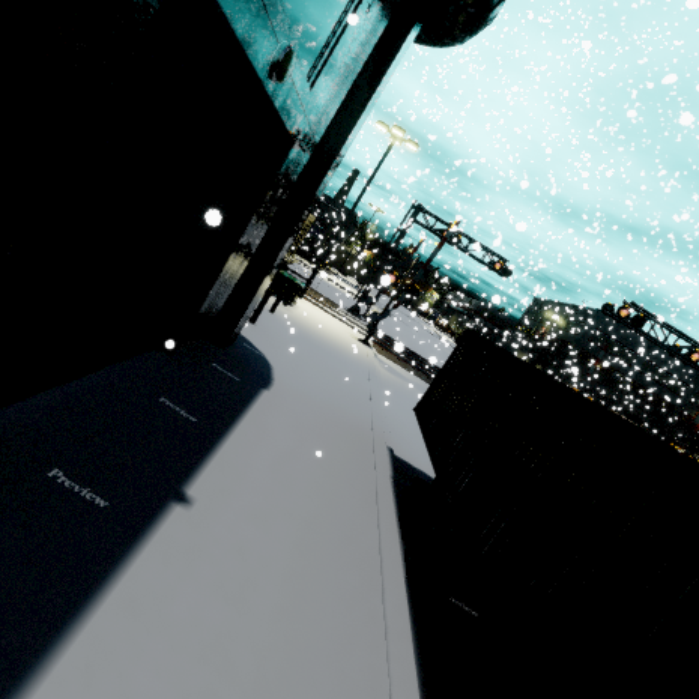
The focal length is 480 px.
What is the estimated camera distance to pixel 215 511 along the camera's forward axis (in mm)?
5554

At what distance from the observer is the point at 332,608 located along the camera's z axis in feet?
17.4

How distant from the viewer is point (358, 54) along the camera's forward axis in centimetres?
887

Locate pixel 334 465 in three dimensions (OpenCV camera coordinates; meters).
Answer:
(-0.29, 2.05, 8.70)

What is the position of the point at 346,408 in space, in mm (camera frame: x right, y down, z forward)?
(-108, 1469, 12319)

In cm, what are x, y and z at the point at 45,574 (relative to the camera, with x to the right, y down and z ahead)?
(-232, 171, 367)

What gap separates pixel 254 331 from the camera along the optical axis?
13900 millimetres

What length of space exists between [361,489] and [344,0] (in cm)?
777

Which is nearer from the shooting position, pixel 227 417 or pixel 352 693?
pixel 352 693

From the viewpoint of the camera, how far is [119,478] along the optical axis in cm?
509

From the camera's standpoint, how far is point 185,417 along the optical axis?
23.3 feet

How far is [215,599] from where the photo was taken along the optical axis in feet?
14.6

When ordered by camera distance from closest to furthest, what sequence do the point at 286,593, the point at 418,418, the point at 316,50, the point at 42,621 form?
the point at 42,621
the point at 286,593
the point at 316,50
the point at 418,418

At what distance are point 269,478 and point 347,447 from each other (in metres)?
3.17

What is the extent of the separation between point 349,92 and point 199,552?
9.00 meters

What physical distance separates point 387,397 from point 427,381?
964 cm

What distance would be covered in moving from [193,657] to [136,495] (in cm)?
180

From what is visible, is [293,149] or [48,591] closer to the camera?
[48,591]

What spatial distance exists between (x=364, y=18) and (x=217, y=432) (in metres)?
7.24

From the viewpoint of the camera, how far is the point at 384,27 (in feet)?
31.1

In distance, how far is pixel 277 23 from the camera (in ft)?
16.4

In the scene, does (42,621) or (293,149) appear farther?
(293,149)

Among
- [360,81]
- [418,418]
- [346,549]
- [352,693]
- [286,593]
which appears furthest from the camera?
[418,418]
